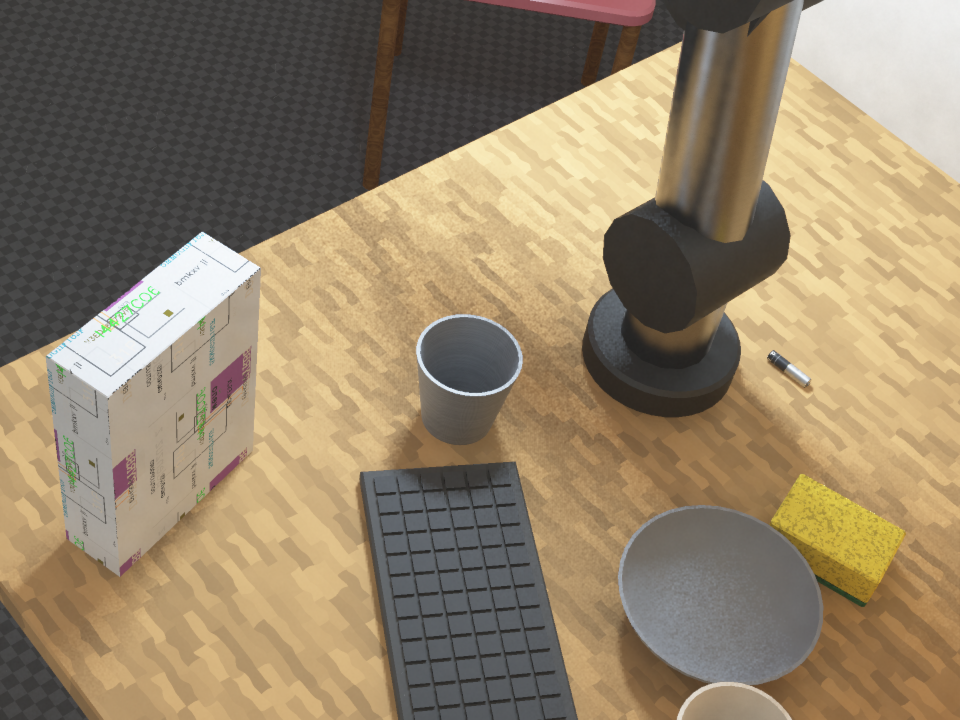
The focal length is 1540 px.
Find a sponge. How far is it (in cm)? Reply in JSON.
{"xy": [838, 538], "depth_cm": 123.6}
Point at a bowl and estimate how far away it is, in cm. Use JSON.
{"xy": [720, 595], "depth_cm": 122.7}
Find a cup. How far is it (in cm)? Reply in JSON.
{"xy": [468, 369], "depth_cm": 131.2}
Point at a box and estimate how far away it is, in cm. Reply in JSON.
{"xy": [156, 400], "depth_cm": 106.4}
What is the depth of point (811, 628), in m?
1.186
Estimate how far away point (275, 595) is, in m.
1.175
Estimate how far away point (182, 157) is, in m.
2.700
